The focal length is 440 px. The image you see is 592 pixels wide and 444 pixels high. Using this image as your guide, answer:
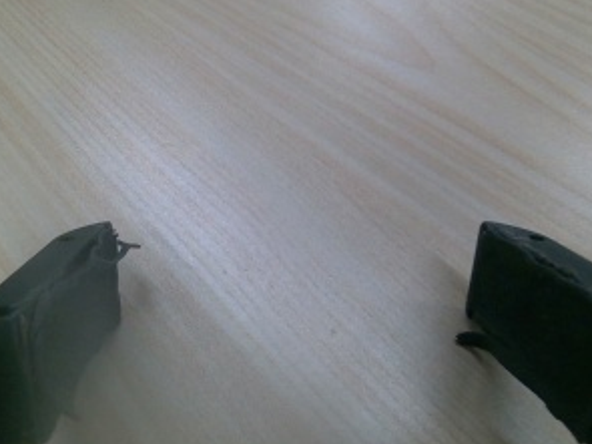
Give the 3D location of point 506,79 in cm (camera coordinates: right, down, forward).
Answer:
(6.7, -4.6, 14.6)

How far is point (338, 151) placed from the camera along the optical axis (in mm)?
127

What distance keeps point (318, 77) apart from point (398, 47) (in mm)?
31

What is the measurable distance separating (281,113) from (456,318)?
7.4 cm

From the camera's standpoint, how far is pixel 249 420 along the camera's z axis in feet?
0.301

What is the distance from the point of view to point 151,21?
14.8cm

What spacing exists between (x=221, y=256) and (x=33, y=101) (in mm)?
80

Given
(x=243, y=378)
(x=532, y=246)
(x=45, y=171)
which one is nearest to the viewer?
(x=532, y=246)

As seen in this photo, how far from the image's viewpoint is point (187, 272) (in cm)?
10.6

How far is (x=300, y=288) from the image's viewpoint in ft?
0.349

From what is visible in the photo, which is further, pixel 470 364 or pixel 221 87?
pixel 221 87

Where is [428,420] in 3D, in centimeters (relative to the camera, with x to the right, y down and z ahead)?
(2.8, 4.2, 9.5)

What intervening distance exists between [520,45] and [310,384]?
13.2cm

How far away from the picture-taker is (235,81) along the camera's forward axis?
0.137m

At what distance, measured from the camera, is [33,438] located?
0.200 ft

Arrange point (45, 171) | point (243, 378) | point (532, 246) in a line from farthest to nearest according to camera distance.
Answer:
point (45, 171) → point (243, 378) → point (532, 246)

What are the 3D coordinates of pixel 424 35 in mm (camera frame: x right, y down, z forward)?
(43, -64, 153)

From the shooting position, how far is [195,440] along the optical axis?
3.50 inches

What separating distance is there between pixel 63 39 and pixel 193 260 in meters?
0.096

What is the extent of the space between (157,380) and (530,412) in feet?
0.265

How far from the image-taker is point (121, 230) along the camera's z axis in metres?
0.110

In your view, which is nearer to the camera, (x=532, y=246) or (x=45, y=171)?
(x=532, y=246)

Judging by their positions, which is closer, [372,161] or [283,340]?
[283,340]
